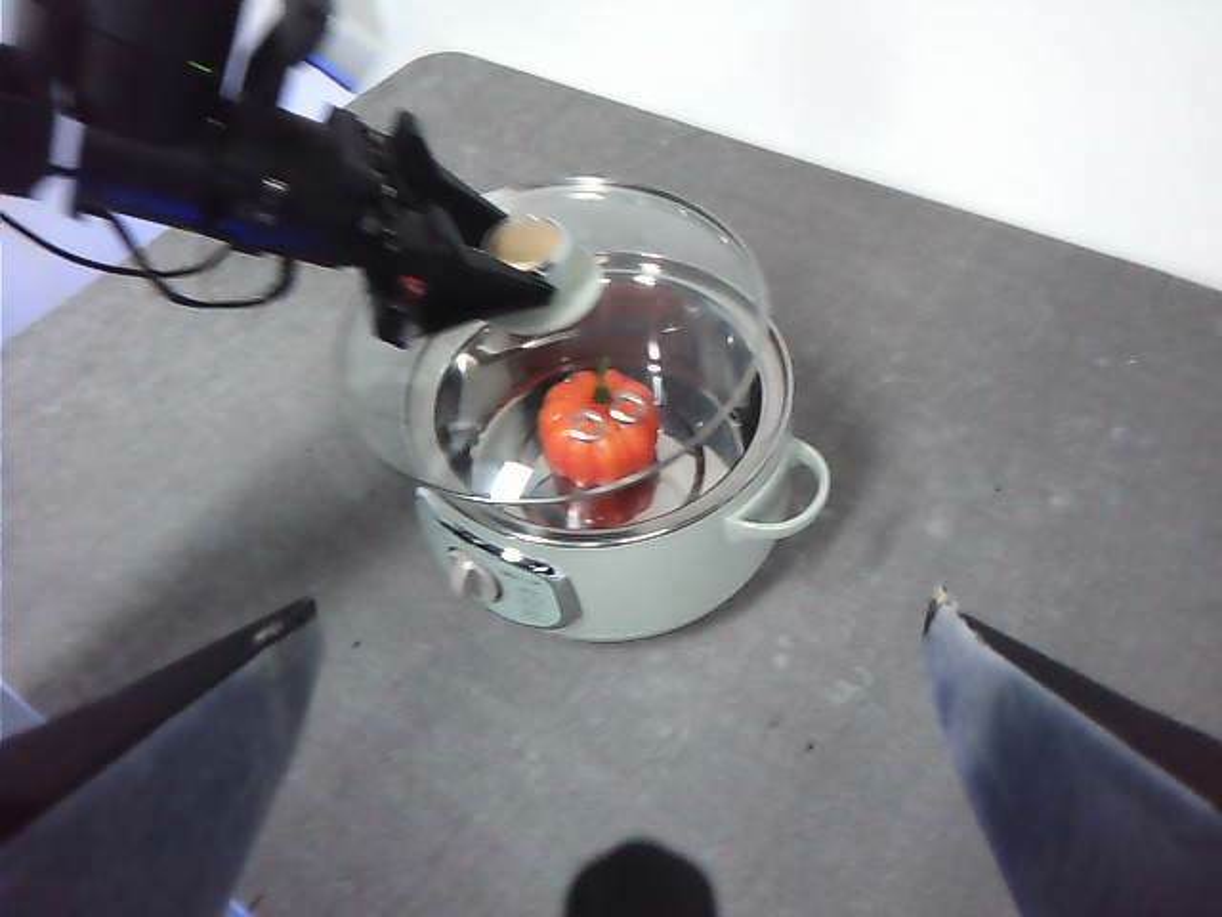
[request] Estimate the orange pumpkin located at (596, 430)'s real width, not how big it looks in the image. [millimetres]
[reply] Roughly 77 millimetres.
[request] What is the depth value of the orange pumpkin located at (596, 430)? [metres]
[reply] Roughly 0.54 metres.
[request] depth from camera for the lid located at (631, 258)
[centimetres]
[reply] Roughly 57 centimetres.
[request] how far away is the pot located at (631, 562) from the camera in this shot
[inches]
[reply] Roughly 18 inches.
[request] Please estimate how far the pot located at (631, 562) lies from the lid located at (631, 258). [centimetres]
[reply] Roughly 21 centimetres.
